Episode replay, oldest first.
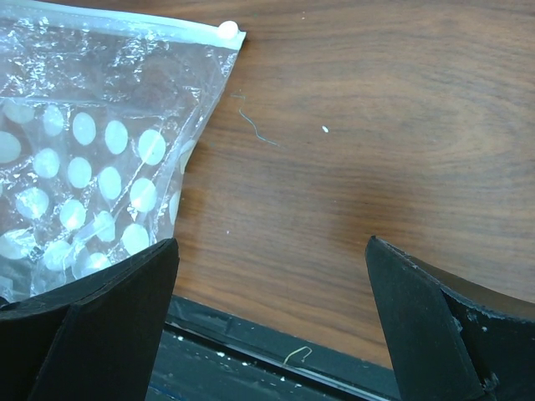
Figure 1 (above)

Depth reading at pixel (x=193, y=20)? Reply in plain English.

Maybe 25.4 cm.

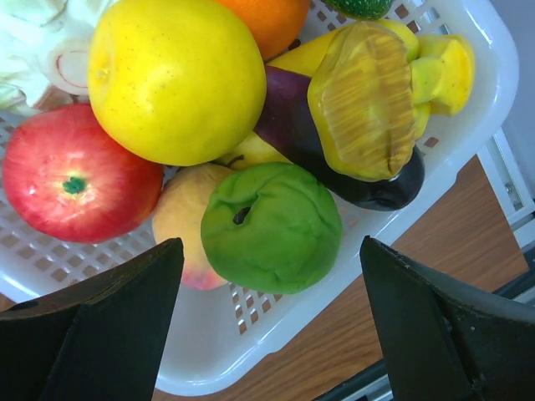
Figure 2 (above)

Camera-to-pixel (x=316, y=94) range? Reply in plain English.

Somewhere near 11.1 cm.

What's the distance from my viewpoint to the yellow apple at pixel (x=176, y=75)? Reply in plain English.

Looks like 12.5 cm.

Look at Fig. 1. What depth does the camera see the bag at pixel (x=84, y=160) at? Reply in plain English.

The depth is 30.5 cm.

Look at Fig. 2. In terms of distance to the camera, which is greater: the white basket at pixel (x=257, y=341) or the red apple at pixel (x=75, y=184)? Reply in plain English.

The white basket is further away.

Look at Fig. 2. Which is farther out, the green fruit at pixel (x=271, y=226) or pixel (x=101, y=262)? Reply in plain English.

Pixel (x=101, y=262) is the farther one.

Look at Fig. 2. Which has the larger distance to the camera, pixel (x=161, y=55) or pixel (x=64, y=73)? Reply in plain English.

Probably pixel (x=64, y=73).

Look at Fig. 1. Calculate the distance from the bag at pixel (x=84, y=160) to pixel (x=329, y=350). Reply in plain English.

27.4 cm

